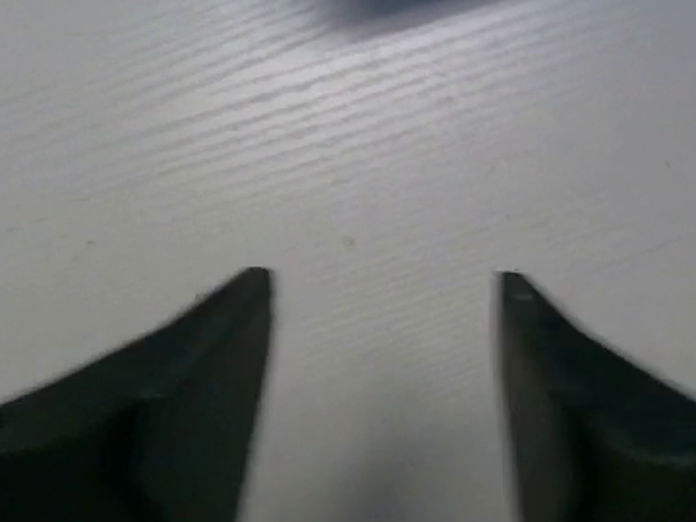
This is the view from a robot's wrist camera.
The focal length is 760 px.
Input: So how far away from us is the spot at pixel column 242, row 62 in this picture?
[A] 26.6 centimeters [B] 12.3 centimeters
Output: A
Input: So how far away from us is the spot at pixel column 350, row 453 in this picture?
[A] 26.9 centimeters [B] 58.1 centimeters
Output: A
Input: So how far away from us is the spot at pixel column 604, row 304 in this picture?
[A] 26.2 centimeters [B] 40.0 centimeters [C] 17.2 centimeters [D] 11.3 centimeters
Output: A
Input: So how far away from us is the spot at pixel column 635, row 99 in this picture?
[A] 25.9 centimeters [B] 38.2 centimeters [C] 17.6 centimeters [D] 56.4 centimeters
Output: A
